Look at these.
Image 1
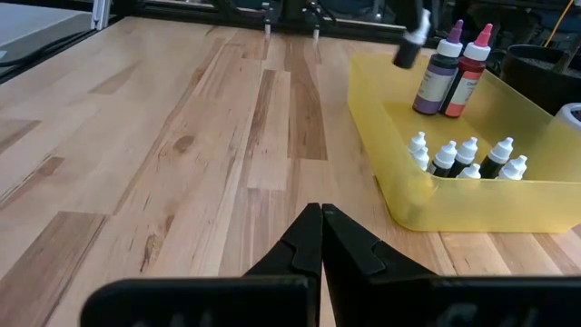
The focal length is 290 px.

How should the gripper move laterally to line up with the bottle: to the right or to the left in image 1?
right
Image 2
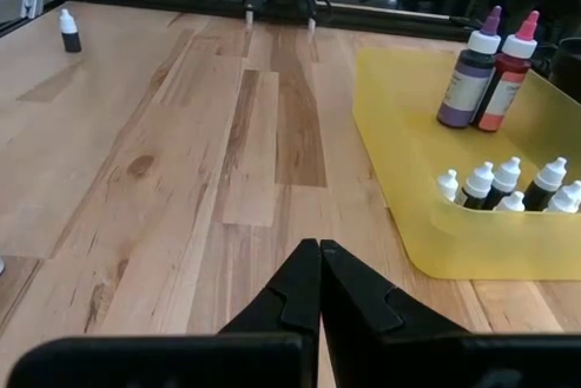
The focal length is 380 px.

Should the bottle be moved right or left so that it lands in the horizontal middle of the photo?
left
